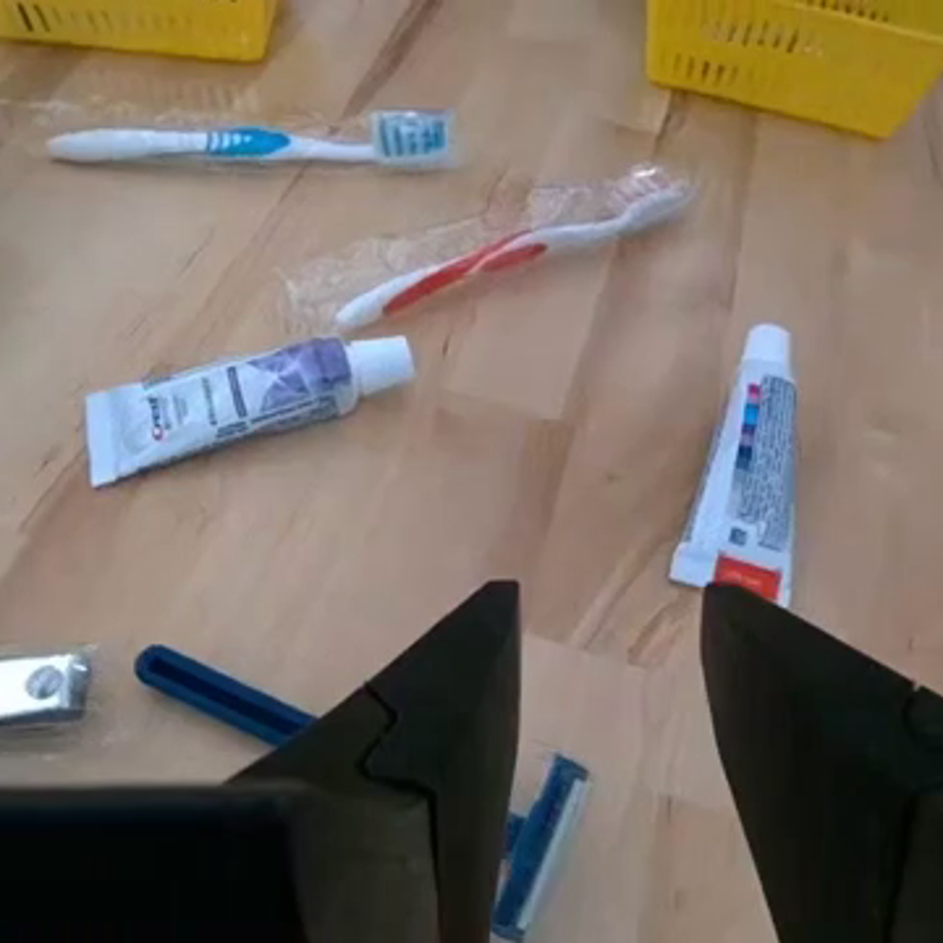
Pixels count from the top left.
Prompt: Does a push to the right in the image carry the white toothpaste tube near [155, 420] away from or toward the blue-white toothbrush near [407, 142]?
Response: toward

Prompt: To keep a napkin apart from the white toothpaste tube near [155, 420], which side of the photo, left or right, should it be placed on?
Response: right

